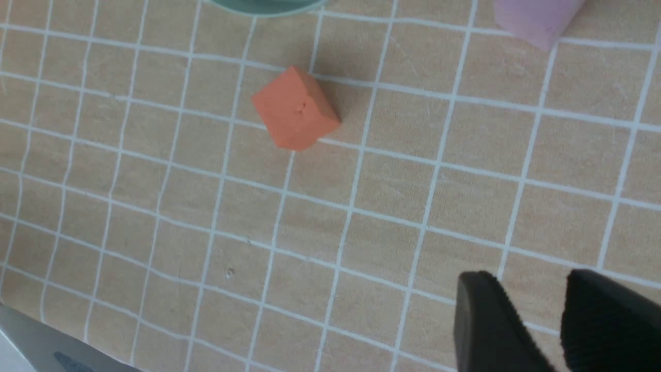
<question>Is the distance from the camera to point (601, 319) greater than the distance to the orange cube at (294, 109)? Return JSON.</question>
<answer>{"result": false}</answer>
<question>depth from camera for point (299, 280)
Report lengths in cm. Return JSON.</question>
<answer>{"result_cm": 31.6}</answer>
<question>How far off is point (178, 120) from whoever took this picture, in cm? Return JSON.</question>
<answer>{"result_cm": 34.7}</answer>
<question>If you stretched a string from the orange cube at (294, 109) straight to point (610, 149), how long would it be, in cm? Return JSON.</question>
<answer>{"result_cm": 17.7}</answer>
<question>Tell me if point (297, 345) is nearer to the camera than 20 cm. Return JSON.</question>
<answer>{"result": false}</answer>
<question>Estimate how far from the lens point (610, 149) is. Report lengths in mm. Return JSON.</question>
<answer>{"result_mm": 255}</answer>
